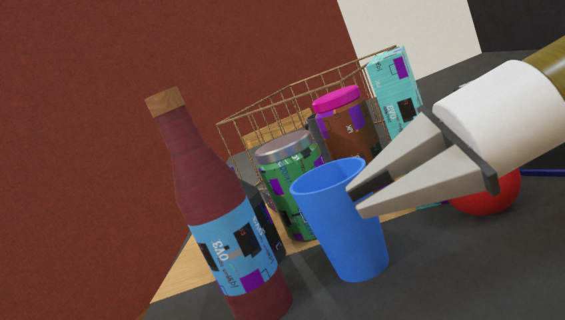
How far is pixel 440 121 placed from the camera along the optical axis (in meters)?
0.283

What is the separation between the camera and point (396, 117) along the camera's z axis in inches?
16.74

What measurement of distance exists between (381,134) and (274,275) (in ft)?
1.718

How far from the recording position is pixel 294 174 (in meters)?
0.461

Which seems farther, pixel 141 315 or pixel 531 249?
pixel 141 315

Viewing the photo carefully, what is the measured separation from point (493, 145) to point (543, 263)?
12.6 cm

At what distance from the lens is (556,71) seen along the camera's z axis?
0.799ft

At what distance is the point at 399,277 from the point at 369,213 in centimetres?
11.3

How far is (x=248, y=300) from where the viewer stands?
0.358 meters

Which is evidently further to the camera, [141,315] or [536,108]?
[141,315]

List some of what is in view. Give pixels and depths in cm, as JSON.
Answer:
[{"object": "bottle", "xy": [220, 217], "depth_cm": 33.9}, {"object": "cup", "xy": [341, 220], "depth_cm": 34.7}]

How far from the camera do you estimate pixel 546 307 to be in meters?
0.263

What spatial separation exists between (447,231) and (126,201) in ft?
8.494

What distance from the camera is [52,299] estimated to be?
2.260 m

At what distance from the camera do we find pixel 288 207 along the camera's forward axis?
47.8 centimetres

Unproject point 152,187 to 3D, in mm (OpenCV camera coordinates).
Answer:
(-930, 198, 2822)

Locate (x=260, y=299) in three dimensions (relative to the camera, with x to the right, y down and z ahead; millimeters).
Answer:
(-20, 127, 359)

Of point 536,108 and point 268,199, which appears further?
point 268,199
